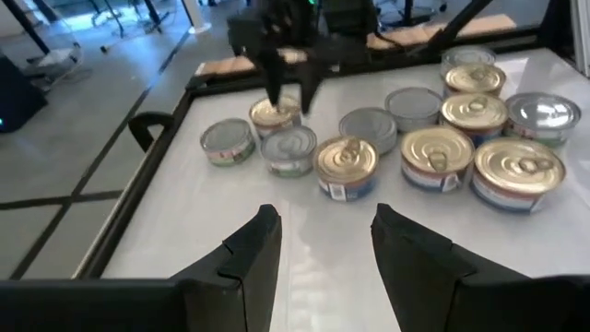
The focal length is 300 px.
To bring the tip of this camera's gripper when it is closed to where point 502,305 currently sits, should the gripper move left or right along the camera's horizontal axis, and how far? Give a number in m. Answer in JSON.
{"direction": "right", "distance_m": 0.022}

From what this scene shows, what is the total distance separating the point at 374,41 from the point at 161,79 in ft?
9.073

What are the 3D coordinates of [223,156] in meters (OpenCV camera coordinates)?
(-0.121, -0.020, 0.484)

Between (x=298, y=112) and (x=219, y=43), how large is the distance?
3157 millimetres

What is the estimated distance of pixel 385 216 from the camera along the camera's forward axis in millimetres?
94

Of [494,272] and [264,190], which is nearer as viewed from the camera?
[494,272]

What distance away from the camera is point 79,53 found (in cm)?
378.2

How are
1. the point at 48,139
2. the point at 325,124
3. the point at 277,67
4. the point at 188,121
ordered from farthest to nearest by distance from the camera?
the point at 48,139
the point at 188,121
the point at 325,124
the point at 277,67

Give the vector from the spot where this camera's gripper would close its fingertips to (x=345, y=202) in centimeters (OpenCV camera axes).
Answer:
(5.4, 2.6, 29.4)

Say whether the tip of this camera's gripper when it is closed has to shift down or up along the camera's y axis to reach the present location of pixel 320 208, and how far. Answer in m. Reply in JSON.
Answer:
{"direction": "down", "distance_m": 0.035}

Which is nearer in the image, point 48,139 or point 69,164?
point 69,164

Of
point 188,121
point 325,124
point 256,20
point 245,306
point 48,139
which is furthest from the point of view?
point 48,139

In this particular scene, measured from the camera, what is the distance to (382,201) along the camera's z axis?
39.3cm

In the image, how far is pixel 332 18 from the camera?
21.21 inches

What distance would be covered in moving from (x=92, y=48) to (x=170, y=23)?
1.066m

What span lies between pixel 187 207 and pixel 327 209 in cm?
21.4

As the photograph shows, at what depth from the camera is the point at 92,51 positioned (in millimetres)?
3900

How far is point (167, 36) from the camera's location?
3.760 meters

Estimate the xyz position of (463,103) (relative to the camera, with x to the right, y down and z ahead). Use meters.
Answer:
(0.242, -0.095, 0.433)

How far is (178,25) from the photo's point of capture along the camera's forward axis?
3991mm

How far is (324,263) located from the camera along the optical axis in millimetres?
348

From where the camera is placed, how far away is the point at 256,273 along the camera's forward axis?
6.7 centimetres

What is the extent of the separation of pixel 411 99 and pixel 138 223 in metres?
0.467

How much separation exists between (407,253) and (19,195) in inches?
109.52

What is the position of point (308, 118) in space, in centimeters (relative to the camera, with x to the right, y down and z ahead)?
(1.9, -9.3, 54.9)

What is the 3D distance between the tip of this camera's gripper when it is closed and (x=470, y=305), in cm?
6.0

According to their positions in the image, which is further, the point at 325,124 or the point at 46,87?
the point at 46,87
